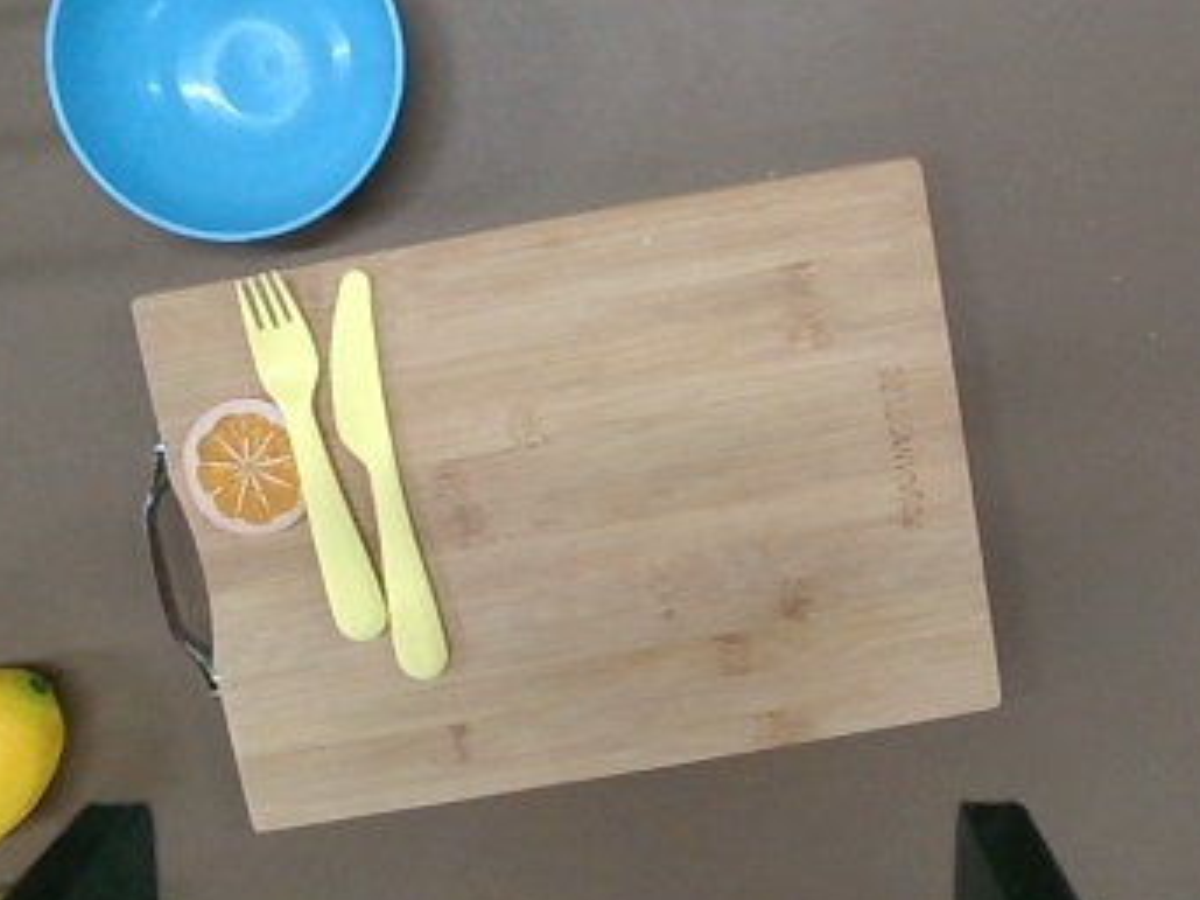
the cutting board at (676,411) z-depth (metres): 0.562
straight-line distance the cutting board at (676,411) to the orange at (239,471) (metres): 0.183
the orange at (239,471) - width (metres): 0.046
